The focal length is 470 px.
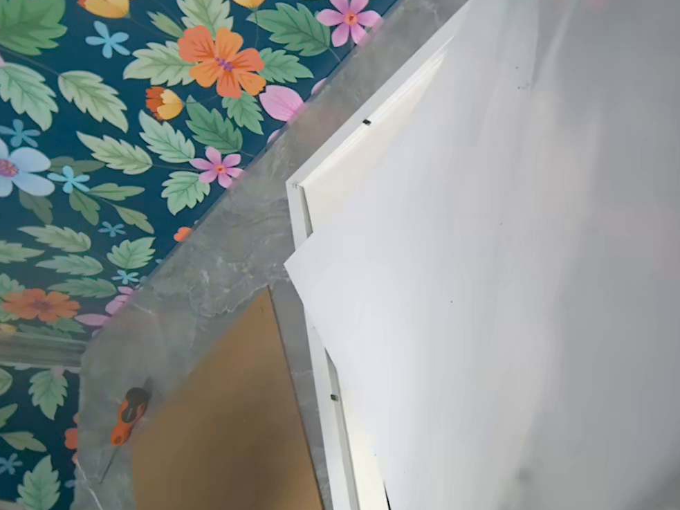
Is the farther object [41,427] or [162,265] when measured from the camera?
[41,427]

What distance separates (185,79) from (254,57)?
76 millimetres

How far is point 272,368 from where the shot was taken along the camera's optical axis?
47.7 centimetres

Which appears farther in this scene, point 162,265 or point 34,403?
point 34,403

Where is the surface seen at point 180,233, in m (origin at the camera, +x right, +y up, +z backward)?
(-0.211, 0.024, -0.749)

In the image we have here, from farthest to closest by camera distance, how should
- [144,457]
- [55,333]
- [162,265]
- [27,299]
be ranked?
1. [55,333]
2. [27,299]
3. [162,265]
4. [144,457]

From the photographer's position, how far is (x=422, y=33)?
431 millimetres

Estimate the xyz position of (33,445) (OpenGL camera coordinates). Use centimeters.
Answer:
(-45.8, -28.7, -85.4)

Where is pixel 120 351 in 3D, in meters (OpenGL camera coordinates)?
(-0.306, -0.140, -0.782)

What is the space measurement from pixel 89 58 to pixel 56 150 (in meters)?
0.126

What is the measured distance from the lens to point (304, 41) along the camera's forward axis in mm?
535

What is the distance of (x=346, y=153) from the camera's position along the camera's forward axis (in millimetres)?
442

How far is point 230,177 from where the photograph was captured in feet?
2.204

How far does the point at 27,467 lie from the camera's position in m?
0.834

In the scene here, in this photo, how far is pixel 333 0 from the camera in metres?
0.505

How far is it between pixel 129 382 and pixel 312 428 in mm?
409

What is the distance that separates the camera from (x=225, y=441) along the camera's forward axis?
50.9 centimetres

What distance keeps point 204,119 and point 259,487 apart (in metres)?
0.384

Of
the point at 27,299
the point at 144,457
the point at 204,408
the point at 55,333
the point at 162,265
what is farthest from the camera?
the point at 55,333

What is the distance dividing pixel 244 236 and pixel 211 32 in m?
0.193

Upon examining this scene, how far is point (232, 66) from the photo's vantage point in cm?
55.5

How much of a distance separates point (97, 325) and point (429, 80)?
73.8cm
